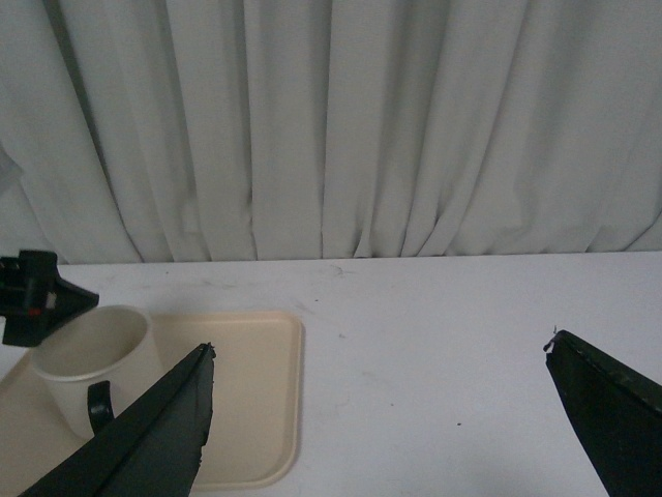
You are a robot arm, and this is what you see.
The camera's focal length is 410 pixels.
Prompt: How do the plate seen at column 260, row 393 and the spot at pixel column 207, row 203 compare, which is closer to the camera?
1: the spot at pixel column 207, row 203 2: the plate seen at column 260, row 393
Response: 2

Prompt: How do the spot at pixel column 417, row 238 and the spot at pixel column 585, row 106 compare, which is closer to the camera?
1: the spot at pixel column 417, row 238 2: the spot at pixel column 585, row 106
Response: 2

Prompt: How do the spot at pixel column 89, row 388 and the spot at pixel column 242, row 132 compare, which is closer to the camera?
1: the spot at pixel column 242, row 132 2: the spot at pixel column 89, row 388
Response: 2

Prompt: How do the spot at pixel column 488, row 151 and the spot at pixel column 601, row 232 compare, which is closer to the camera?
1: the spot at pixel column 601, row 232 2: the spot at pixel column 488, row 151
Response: 2

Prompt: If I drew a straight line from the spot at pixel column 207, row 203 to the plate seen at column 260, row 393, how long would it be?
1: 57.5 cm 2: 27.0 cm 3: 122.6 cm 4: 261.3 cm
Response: 2

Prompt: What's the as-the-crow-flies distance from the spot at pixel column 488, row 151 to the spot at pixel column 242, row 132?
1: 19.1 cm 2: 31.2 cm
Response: 2

